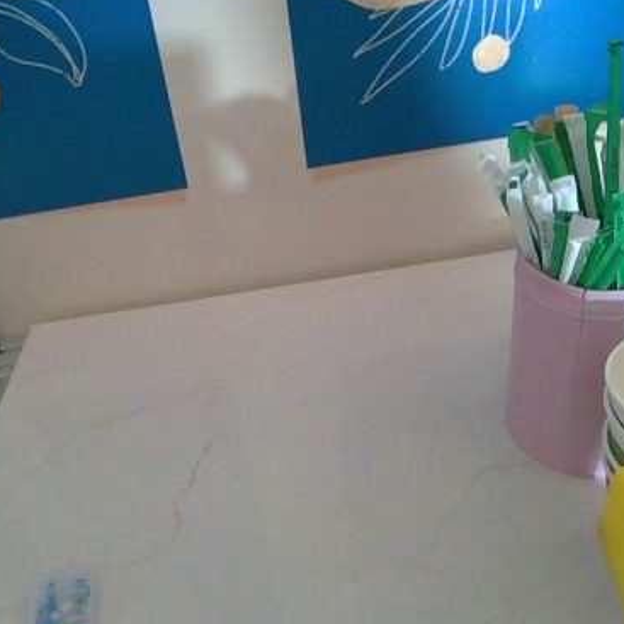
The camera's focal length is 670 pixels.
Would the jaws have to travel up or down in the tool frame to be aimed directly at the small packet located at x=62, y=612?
down
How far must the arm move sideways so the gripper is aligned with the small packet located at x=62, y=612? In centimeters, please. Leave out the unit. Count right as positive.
-12.4
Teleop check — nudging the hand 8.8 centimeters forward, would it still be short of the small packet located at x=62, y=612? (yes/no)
Yes
